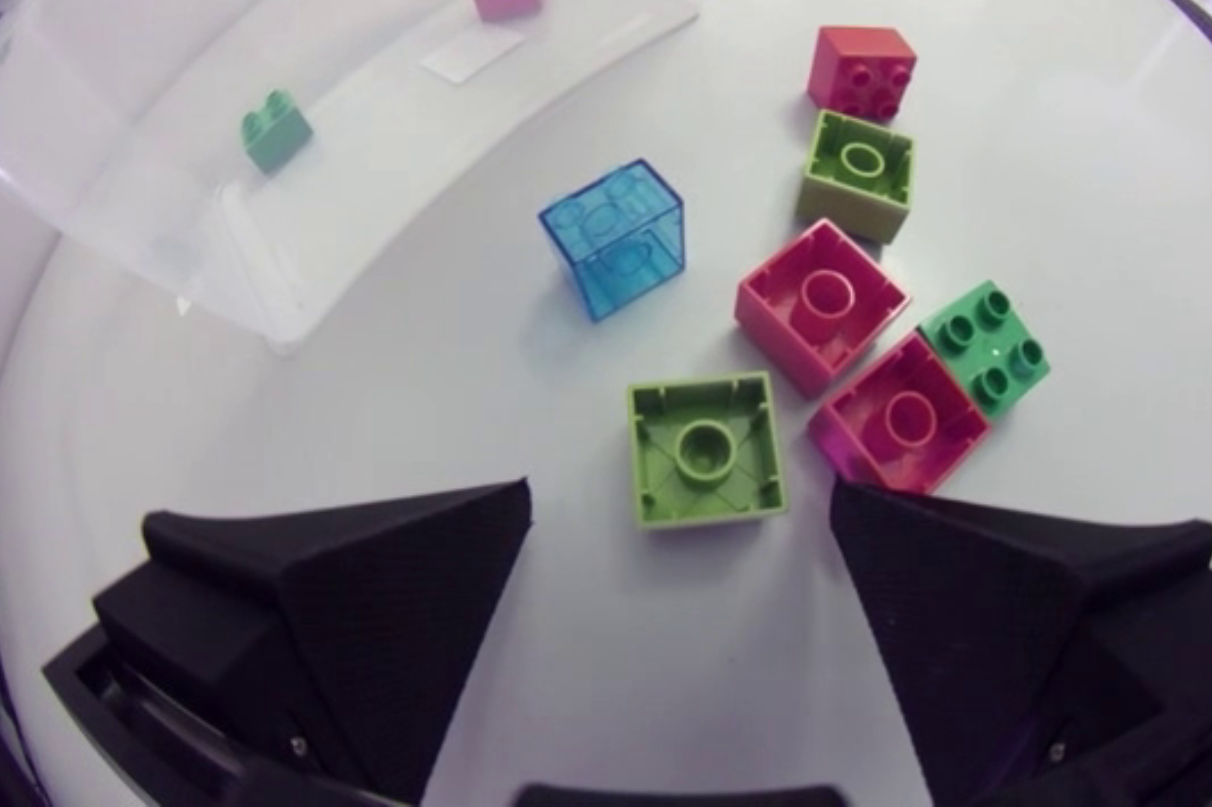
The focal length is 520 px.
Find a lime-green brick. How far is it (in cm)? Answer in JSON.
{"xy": [860, 162], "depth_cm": 14.2}
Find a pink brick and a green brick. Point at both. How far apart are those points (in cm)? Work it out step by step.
Pink brick: at (819, 298), depth ~ 12.7 cm
Green brick: at (703, 421), depth ~ 11.0 cm
Gap across the image ~ 4.2 cm
Depth gap = 12.7 - 11.0 = 1.7 cm
Straight-line distance = sqrt(gap across the image**2 + depth gap**2) = sqrt(4.2**2 + 1.7**2) = 4.5 cm
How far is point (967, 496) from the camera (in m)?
0.12
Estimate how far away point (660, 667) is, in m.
0.11
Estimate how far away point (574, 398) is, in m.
0.14
